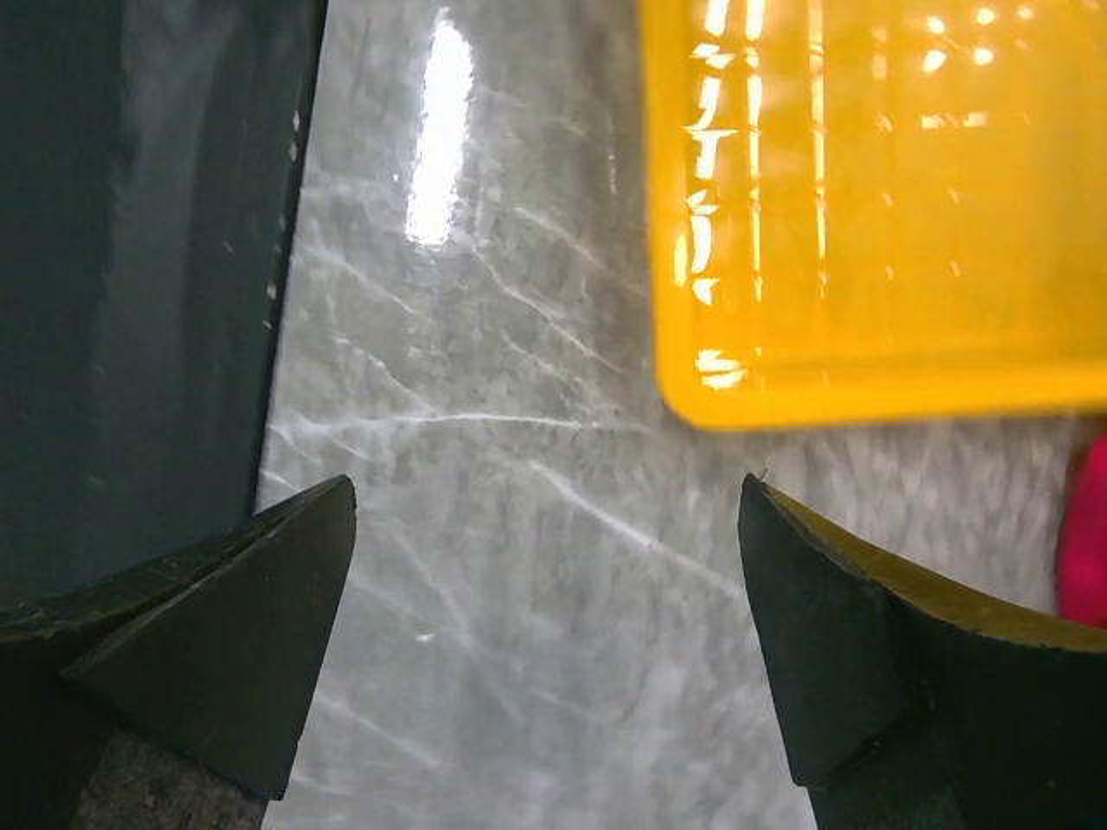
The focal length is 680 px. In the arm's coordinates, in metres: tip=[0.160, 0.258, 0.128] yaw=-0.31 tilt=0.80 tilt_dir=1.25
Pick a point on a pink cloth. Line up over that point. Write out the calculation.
Pink cloth: at (1081, 552)
Going straight down, the gripper lands at: (552, 436)
Offset right in the picture: about 0.207 m
Offset up in the picture: about -0.045 m
Picture right, in the arm's axes = (cos(yaw), sin(yaw)) = (cos(-0.31), sin(-0.31)) = (0.952, -0.305)
Picture up, in the arm's axes = (-sin(yaw), cos(yaw)) = (0.305, 0.952)
Move = offset right * picture right + offset up * picture up = 0.207 * (0.952, -0.305) + (-0.045) * (0.305, 0.952) = (0.183, -0.106) m
Goal = tip + move = (0.160, 0.258) + (0.183, -0.106) = (0.343, 0.152) m
Distance to move = sqrt(0.183^2 + (-0.106)^2) = 0.211 m
Already lined up (within 0.02 m)? 0.211 >= 0.02, so no
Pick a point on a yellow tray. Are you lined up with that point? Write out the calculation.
Yellow tray: at (877, 172)
Going straight down, the gripper lands at: (552, 436)
Offset right in the picture: about 0.124 m
Offset up in the picture: about 0.102 m
Picture right, in the arm's axes = (cos(yaw), sin(yaw)) = (cos(-0.31), sin(-0.31)) = (0.952, -0.305)
Picture up, in the arm's axes = (-sin(yaw), cos(yaw)) = (0.305, 0.952)
Move = offset right * picture right + offset up * picture up = 0.124 * (0.952, -0.305) + 0.102 * (0.305, 0.952) = (0.149, 0.059) m
Goal = tip + move = (0.160, 0.258) + (0.149, 0.059) = (0.309, 0.317) m
Distance to move = sqrt(0.149^2 + 0.059^2) = 0.160 m
Lined up (within 0.02 m)? 0.160 >= 0.02, so no
